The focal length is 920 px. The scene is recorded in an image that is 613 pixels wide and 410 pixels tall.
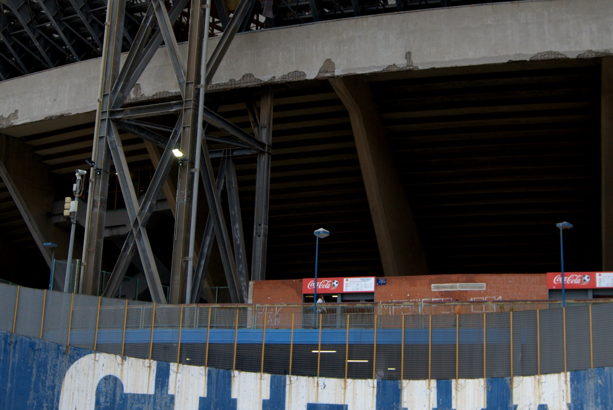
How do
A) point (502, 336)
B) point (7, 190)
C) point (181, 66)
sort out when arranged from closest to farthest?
point (502, 336)
point (181, 66)
point (7, 190)

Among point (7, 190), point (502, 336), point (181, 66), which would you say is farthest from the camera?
point (7, 190)

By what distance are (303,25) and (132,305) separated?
13.9 meters

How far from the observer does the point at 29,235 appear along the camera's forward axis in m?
50.4

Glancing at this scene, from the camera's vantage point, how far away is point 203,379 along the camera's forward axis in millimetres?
22435

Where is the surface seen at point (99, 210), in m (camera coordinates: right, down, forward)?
(-6.89, 0.19, 30.51)

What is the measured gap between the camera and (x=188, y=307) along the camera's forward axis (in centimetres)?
2444

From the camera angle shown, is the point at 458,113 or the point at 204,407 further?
the point at 458,113

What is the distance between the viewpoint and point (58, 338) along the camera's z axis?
2315 cm

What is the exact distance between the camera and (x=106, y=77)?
32375 mm

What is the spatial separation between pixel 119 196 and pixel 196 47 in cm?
1731

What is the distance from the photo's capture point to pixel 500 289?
32525 millimetres

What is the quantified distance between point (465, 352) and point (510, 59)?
12.6 m

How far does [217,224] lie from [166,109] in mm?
5229

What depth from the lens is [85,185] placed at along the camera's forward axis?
43.6 metres

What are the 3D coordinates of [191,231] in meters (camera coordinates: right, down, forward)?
(-3.73, 0.86, 29.72)

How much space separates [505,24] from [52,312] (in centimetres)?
1779

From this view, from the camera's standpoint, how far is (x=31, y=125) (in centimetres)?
3913

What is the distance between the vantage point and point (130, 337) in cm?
2358

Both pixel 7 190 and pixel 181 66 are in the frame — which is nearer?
pixel 181 66

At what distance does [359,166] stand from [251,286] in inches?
342

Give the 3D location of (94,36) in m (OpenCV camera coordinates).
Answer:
(-9.01, -7.19, 38.64)
